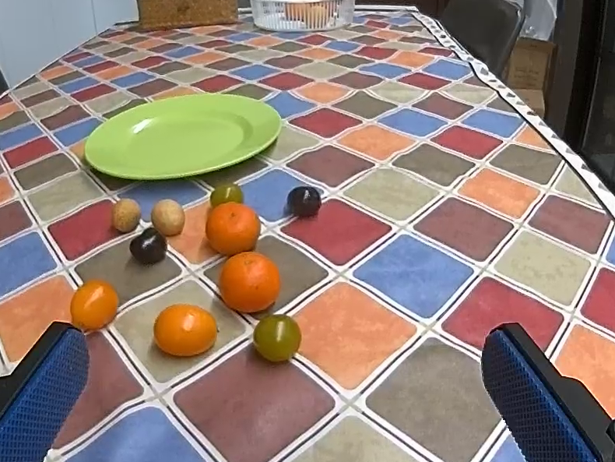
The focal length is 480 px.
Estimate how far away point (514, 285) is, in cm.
31.1
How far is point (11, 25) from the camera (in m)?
1.455
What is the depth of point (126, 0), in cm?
211.0
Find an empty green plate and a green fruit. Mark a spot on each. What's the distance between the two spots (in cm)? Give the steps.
Empty green plate: pixel (184, 135), depth: about 54.5 cm
Green fruit: pixel (277, 337), depth: about 25.9 cm
Offset in the image plane: about 18.1 cm
Depth offset = 54.5 - 25.9 = 28.6 cm
Distance = sqrt(offset in the image plane^2 + depth offset^2) = sqrt(18.1^2 + 28.6^2) = 33.8 cm
